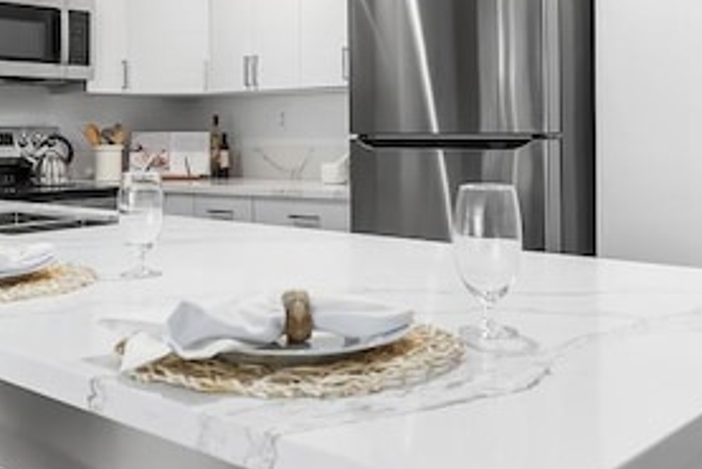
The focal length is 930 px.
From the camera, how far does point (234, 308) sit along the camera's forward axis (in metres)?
0.96

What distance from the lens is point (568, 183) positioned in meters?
2.90

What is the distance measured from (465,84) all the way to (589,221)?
0.58 metres

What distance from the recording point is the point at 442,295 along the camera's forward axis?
1.35 meters

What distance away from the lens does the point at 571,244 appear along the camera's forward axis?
115 inches

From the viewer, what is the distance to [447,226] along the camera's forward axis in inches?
121

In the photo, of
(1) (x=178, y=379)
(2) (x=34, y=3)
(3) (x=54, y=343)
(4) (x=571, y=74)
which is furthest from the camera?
(2) (x=34, y=3)

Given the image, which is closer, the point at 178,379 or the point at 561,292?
the point at 178,379

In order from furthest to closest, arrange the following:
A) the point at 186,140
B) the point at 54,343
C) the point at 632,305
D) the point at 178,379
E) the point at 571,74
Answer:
the point at 186,140 > the point at 571,74 > the point at 632,305 > the point at 54,343 > the point at 178,379

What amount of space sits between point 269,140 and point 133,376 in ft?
12.9

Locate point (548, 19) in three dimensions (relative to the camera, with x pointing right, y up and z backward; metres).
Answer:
(0.60, 0.66, -2.81)

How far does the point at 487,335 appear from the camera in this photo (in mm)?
1055

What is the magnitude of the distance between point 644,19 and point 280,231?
4.35ft

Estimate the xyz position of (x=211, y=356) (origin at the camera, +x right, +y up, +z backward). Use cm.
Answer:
(-13, -11, -89)

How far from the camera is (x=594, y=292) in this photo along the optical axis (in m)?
1.36

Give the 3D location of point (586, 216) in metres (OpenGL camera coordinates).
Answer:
(0.74, 0.06, -2.98)

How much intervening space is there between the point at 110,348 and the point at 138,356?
0.14 meters

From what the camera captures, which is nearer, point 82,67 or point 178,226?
point 178,226

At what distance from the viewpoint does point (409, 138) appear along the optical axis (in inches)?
125

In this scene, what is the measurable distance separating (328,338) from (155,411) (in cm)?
20

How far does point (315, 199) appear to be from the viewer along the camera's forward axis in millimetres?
3714

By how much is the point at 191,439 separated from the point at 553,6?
2315mm

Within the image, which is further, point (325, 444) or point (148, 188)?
point (148, 188)
